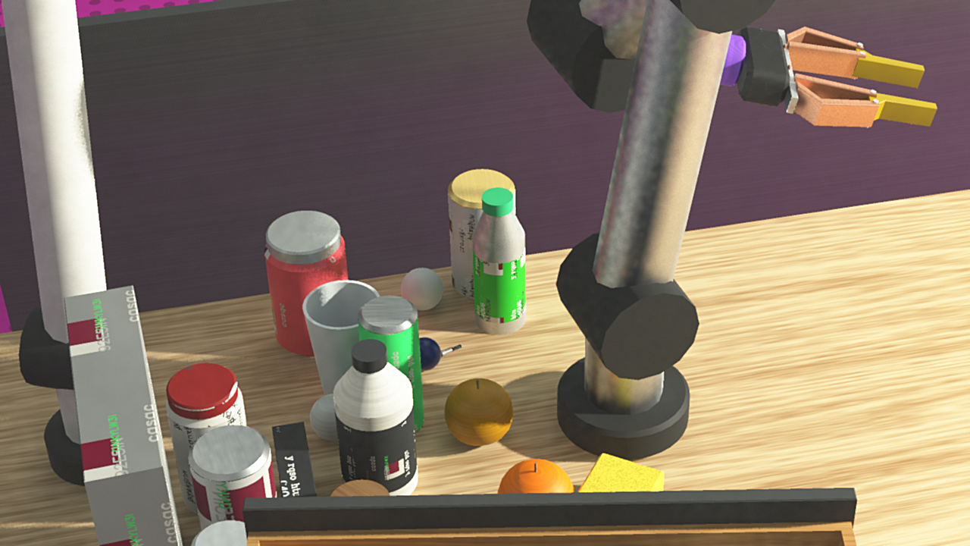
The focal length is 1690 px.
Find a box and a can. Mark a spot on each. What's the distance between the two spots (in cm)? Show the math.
Box: pixel (119, 422), depth ≈ 118.1 cm
Can: pixel (229, 472), depth ≈ 135.0 cm
Gap in the image plane ≈ 7.5 cm
Depth gap = 135.0 − 118.1 = 16.9 cm
Distance = √(gap in the image plane² + depth gap²) = √(7.5² + 16.9²) = 18.5 cm
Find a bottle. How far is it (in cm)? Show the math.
Location: (376, 421)
Edges: (336, 420), (413, 415)
Apparent size = √((413 − 336)² + (420 − 415)²) = 77 px
Physical size ≈ 6.6 cm
Depth = focal length × physical size / apparent size = 1690 × 6.6 / 77 = 144.9 cm
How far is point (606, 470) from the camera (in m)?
1.456
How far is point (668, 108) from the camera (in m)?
1.337
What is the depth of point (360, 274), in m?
2.040
